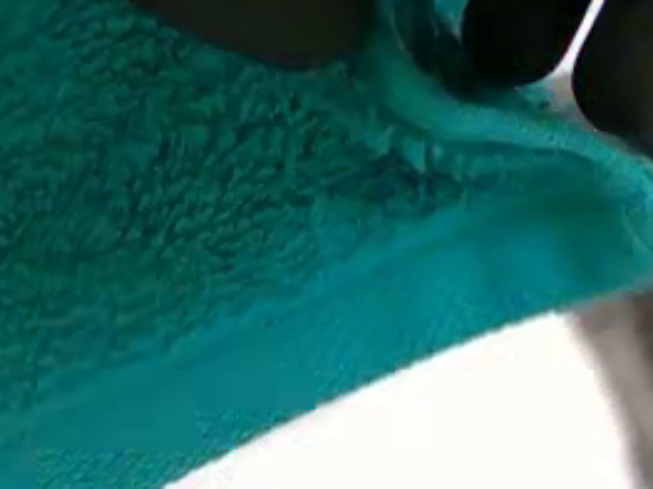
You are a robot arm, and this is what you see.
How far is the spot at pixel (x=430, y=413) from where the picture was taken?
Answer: 9.7 inches.
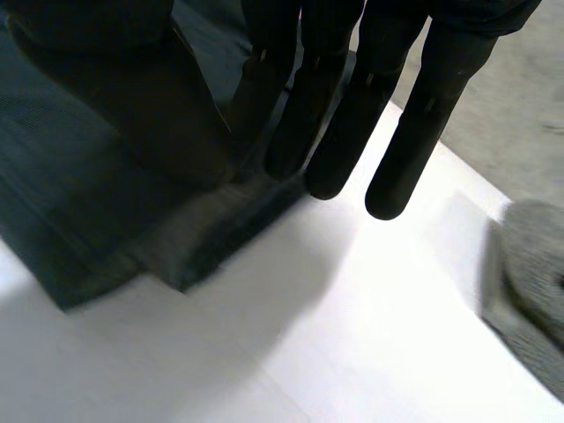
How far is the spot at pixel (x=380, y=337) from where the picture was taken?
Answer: 6.8 inches.
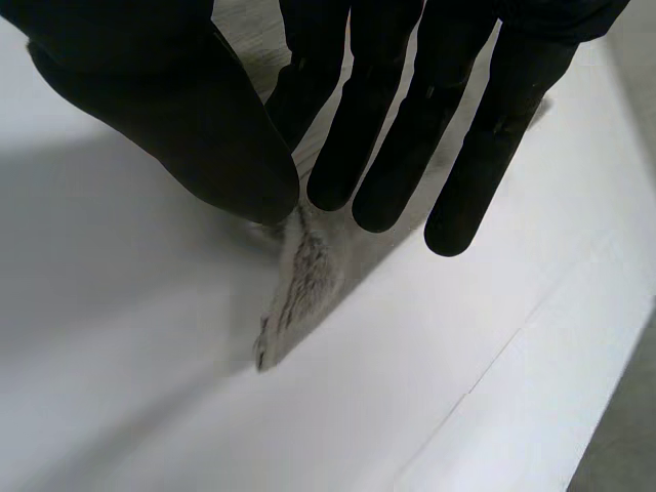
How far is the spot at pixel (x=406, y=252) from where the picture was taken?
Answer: 10.0 inches.
